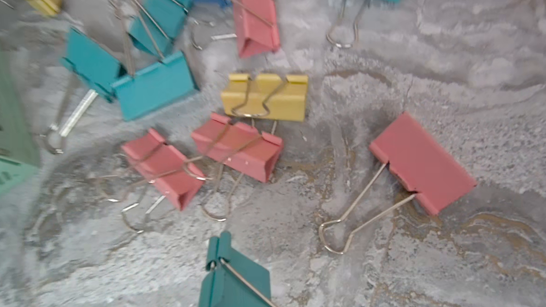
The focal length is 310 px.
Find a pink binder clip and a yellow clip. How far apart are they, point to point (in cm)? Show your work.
Pink binder clip: at (436, 181), depth ≈ 16.8 cm
Yellow clip: at (275, 92), depth ≈ 18.7 cm
Offset in the image plane ≈ 9.9 cm
Depth offset = 18.7 - 16.8 = 1.9 cm
Total distance = √(offset in the image plane² + depth offset²) = √(9.9² + 1.9²) = 10.1 cm
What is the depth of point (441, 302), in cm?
17.2
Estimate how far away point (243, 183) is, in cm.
20.2
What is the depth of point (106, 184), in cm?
21.8
